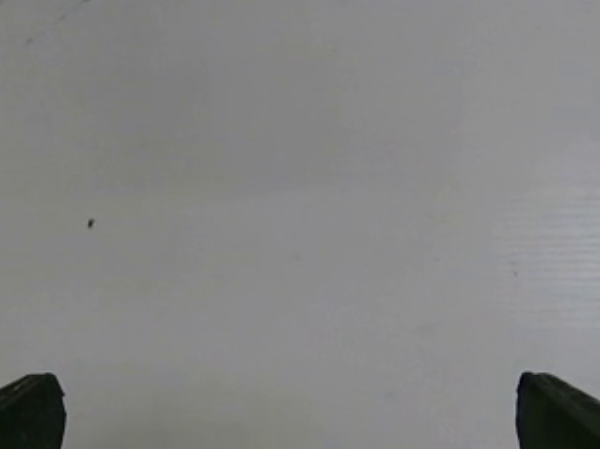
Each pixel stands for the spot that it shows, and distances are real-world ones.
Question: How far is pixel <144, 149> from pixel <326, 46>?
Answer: Approximately 4.0 inches.

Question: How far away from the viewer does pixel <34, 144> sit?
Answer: I'd say 15.7 inches.

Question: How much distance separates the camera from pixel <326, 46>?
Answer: Close to 14.9 inches.

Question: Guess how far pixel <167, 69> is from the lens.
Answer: Roughly 15.4 inches.

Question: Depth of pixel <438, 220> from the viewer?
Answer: Looks like 14.1 inches.

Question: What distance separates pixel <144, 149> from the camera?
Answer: It's about 15.3 inches away.

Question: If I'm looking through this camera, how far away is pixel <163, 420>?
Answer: Close to 14.4 inches.

